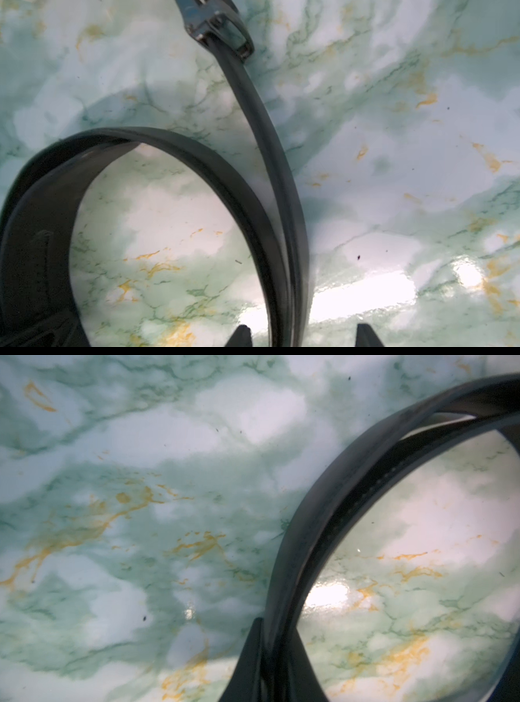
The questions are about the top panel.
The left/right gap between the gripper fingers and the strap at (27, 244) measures one hundred sixty-seven millimetres to the left.
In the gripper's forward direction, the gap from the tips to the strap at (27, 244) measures sixty-eight millimetres.
